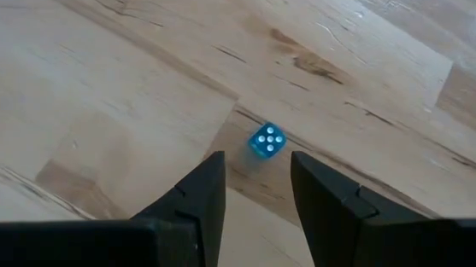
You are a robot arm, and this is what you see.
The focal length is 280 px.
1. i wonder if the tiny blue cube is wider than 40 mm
no
